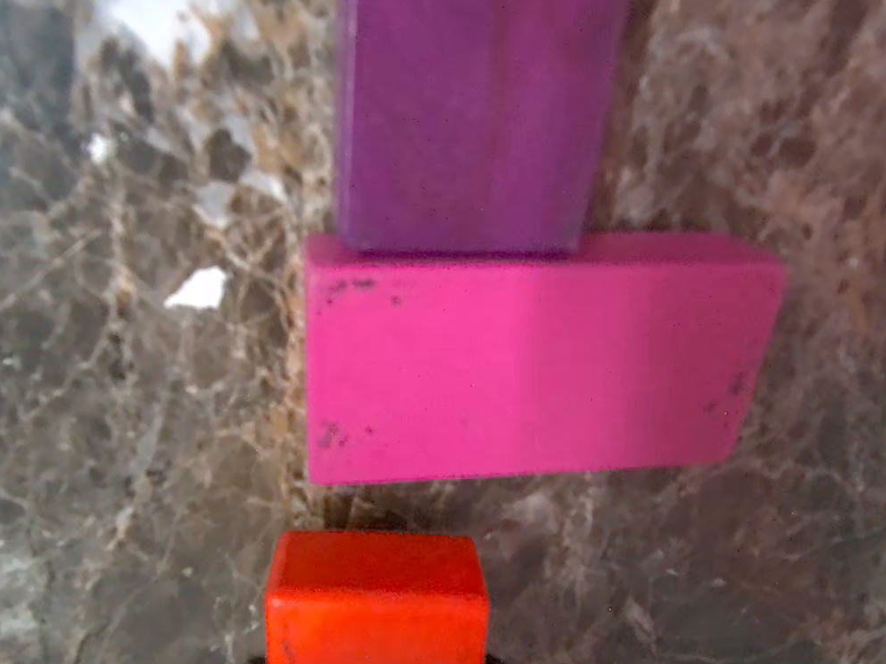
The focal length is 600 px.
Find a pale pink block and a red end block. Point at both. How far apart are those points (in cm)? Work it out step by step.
Pale pink block: pixel (586, 361), depth ~ 7.6 cm
Red end block: pixel (374, 601), depth ~ 7.7 cm
Difference in the image plane ~ 4.0 cm
Depth difference = 7.7 - 7.6 = 0.1 cm
Distance = sqrt(difference in the image plane**2 + depth difference**2) = sqrt(4.0**2 + 0.1**2) = 4.0 cm
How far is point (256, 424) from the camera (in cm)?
9.1
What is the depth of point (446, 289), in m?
0.07
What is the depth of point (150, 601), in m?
0.10
